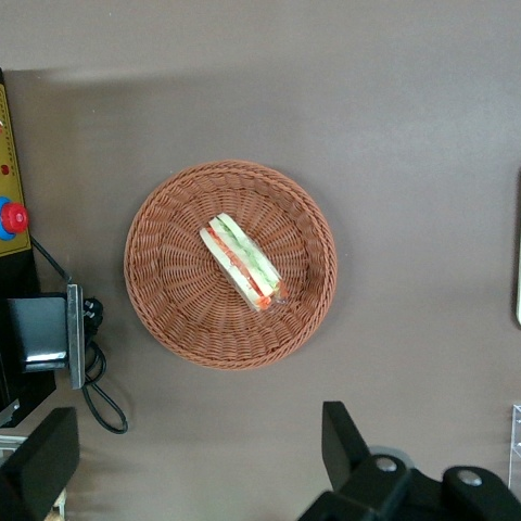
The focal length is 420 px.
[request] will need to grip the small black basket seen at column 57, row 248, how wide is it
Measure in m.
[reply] Not visible.
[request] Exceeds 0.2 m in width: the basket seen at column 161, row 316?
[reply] Yes.
